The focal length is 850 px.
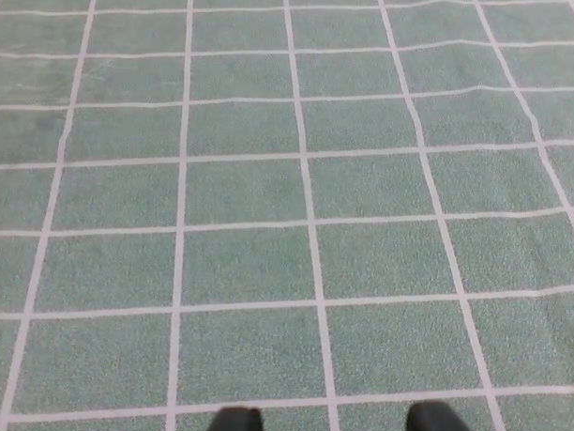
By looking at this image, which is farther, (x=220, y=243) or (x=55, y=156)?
(x=55, y=156)

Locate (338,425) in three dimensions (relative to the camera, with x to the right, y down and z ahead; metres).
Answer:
(0.015, 0.062, 0.247)

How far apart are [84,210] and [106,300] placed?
0.156 feet

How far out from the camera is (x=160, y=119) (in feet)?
1.183

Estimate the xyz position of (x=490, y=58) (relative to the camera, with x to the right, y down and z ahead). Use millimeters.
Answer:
(93, -72, 394)

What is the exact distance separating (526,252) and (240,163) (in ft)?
0.377

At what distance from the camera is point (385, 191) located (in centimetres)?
32.5

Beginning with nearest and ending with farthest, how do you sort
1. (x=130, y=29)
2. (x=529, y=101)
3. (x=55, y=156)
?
(x=55, y=156)
(x=529, y=101)
(x=130, y=29)

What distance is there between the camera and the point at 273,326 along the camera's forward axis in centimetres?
27.5

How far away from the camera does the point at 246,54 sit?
39.7 cm

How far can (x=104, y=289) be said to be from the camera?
0.289 metres

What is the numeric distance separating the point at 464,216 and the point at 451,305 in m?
0.045

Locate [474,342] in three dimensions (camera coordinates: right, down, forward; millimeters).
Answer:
(60, 40, 270)

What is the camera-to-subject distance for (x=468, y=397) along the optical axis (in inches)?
9.99

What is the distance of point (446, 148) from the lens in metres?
0.344

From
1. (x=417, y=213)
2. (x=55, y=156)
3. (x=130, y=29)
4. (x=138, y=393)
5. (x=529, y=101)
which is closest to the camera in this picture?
(x=138, y=393)

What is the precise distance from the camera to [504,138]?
0.348 m

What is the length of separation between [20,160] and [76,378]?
0.380ft

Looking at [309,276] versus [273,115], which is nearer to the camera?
[309,276]

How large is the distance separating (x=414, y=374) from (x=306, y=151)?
11.7cm

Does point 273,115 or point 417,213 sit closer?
point 417,213

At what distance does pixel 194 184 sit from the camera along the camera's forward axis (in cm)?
32.9
